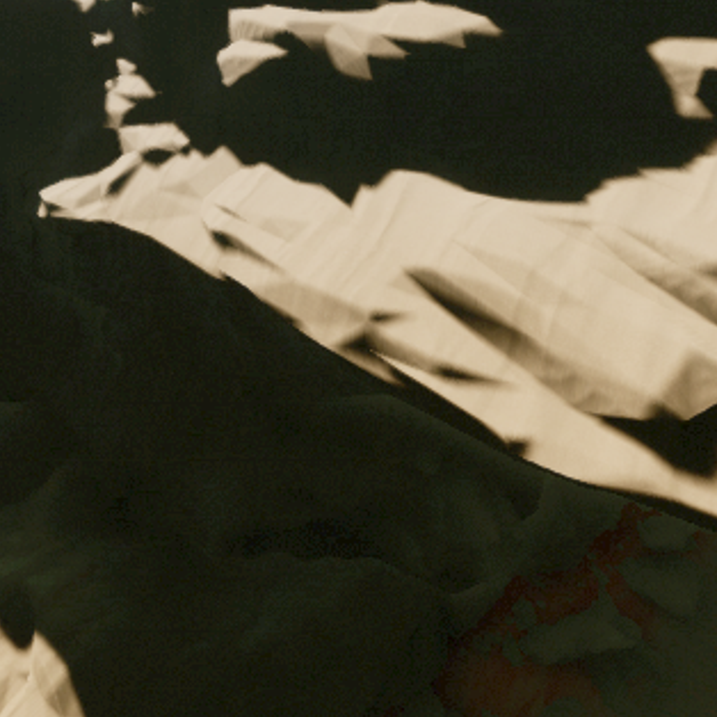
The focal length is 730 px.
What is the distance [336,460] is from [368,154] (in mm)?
6370

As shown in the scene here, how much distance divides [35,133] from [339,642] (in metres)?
14.3

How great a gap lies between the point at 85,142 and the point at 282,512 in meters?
9.55

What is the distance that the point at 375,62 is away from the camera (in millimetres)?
12633

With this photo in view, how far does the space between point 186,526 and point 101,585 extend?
222 centimetres

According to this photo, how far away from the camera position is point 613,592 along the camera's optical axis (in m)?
28.9

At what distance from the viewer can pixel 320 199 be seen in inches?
490

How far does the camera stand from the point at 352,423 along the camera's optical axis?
1572cm

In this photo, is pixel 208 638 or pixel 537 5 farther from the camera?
pixel 208 638

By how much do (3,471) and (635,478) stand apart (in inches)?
563

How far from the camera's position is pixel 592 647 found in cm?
2520

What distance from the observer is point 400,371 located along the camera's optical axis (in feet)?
33.3

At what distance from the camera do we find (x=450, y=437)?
16.6m

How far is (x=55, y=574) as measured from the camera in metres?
14.8

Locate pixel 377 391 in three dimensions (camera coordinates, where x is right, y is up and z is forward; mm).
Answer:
(258, -498, 12274)

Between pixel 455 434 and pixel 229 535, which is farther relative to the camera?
pixel 455 434

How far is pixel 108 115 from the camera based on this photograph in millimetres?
16115

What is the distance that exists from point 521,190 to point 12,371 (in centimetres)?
1408

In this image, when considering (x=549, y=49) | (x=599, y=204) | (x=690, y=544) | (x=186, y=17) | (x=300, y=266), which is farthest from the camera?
(x=690, y=544)

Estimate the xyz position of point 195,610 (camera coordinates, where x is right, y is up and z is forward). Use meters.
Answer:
(-3.61, -5.40, 16.06)

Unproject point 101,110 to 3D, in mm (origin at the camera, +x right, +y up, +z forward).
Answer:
(-6067, 5848, 16175)

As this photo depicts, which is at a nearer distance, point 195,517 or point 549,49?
point 549,49

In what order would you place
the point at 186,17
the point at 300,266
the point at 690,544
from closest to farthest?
the point at 300,266, the point at 186,17, the point at 690,544
